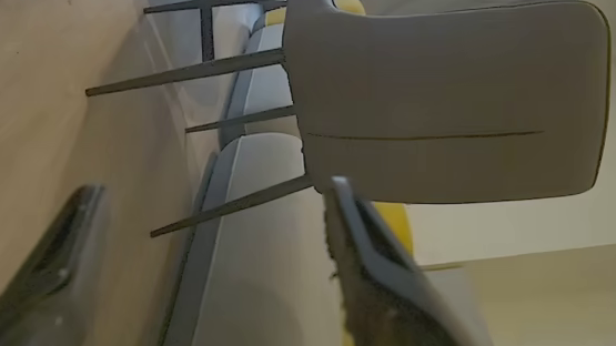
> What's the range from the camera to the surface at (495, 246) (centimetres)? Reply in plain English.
The surface at (495, 246) sits about 275.9 cm away.
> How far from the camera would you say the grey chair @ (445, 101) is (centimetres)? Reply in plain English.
102.0 cm, roughly.
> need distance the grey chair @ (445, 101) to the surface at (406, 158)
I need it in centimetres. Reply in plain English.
Just about 14.3 cm.
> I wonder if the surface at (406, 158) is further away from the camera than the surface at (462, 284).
no
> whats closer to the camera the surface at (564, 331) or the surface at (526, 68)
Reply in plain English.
The surface at (526, 68) is closest.
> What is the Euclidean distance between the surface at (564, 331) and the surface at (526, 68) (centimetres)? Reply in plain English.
Around 218.6 cm.
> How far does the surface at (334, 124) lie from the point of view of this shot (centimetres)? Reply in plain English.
Estimated at 110.2 cm.
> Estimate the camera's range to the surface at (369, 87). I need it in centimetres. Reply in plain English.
104.2 cm.
